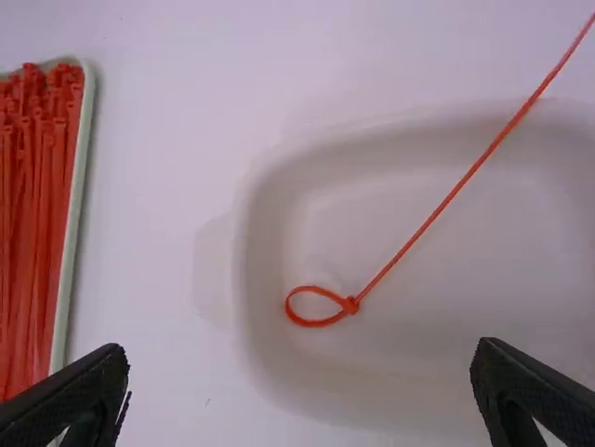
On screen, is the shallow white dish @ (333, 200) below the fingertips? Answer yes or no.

no

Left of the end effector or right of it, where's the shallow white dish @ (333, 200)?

right

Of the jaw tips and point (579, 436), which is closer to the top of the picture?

the jaw tips

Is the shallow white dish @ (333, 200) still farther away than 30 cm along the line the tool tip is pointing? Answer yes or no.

no

